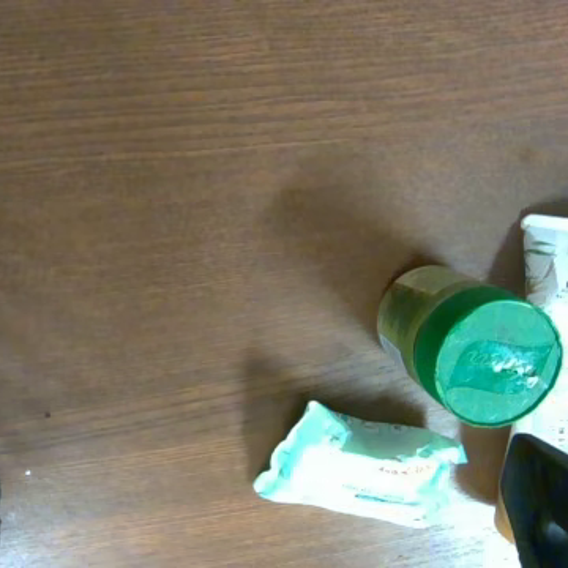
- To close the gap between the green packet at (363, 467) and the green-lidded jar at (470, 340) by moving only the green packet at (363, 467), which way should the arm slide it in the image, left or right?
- Right
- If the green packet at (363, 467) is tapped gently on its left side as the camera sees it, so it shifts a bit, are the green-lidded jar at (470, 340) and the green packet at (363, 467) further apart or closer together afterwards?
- Closer together
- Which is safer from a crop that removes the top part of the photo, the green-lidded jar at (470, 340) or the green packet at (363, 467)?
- The green packet
